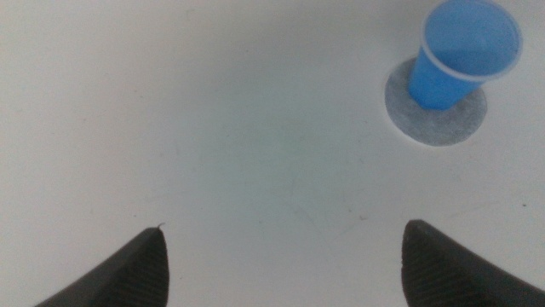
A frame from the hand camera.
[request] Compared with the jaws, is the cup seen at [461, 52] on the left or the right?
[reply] In this image, the cup seen at [461, 52] sits on the gripper's right.
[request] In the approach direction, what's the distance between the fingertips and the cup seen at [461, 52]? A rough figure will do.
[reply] Along the tool axis, the cup seen at [461, 52] sits beyond the tool tip by 21 centimetres.
